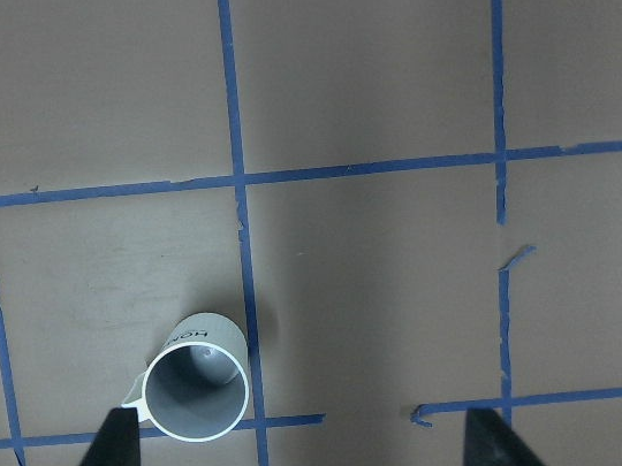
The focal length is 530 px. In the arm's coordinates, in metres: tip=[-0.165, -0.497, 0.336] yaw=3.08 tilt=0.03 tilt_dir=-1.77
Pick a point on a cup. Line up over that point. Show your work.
Cup: pixel (190, 391)
Spot straight below the gripper: (271, 261)
Error right in the picture ≈ -0.078 m
Error up in the picture ≈ -0.119 m
Picture right, in the arm's axes = (cos(yaw), sin(yaw)) = (cos(3.08), sin(3.08)) = (-0.998, 0.062)
Picture up, in the arm's axes = (-sin(yaw), cos(yaw)) = (-0.062, -0.998)
Move = error right × picture right + error up × picture up = -0.078 × (-0.998, 0.062) + (-0.119) × (-0.062, -0.998) = (0.085, 0.114) m
Goal = tip + move = (-0.165, -0.497) + (0.085, 0.114) = (-0.080, -0.383) m
Distance to move = √(0.085² + 0.114²) = 0.142 m
Lined up before the move (within 0.02 m)? 0.142 ≥ 0.02, so no
